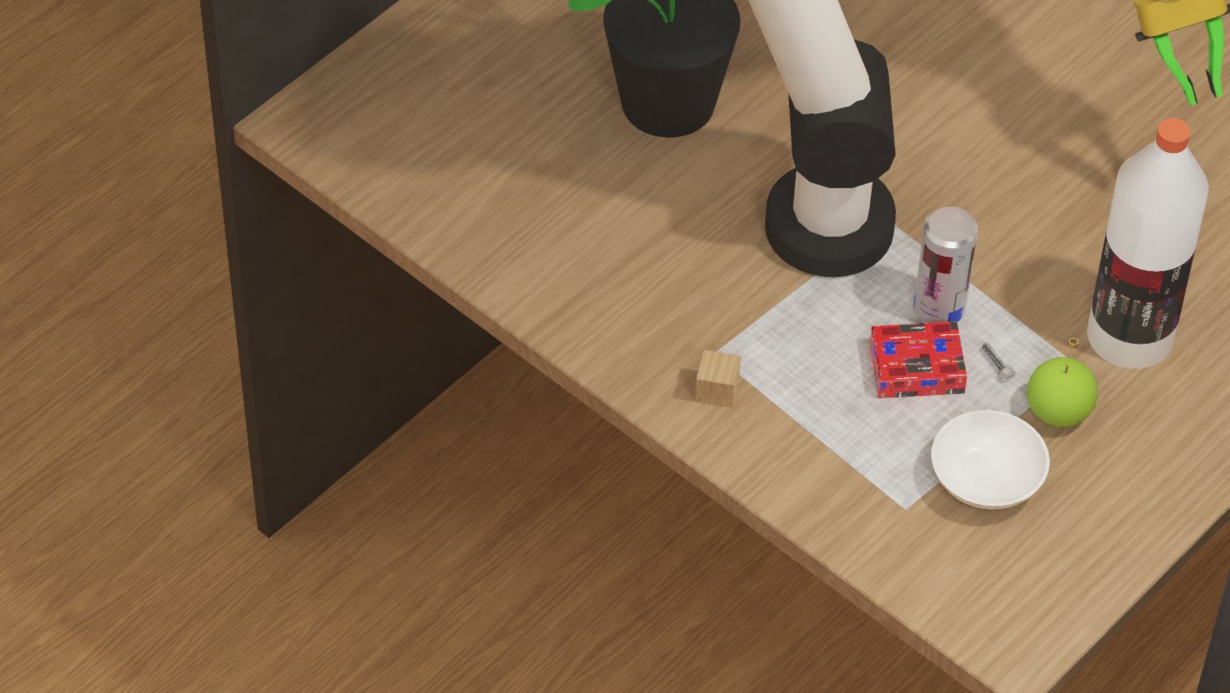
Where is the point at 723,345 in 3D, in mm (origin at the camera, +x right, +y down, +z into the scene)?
(109, -1, 3573)

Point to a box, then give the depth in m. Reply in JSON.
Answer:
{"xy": [917, 360], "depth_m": 3.530}

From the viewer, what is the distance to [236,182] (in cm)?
380.8

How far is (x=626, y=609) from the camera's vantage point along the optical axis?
4.273 metres

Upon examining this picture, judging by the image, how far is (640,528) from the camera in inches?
171.05

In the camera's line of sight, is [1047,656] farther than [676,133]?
No

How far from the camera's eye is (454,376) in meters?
4.468

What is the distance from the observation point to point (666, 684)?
13.807 feet

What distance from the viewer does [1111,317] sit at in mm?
3517

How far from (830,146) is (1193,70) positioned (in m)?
0.535

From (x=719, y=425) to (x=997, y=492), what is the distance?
28.1 centimetres

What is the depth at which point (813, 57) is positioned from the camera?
3403mm

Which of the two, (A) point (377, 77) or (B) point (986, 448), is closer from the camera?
(B) point (986, 448)

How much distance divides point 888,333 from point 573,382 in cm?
31.8

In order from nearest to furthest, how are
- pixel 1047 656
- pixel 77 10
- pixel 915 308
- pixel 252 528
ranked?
1. pixel 1047 656
2. pixel 915 308
3. pixel 252 528
4. pixel 77 10

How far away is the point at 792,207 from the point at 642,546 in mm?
804

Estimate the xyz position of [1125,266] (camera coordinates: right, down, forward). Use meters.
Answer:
(0.495, -0.078, 3.450)

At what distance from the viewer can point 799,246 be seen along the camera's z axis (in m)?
3.607

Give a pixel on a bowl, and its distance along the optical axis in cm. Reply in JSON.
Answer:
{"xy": [990, 459], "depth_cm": 348.6}
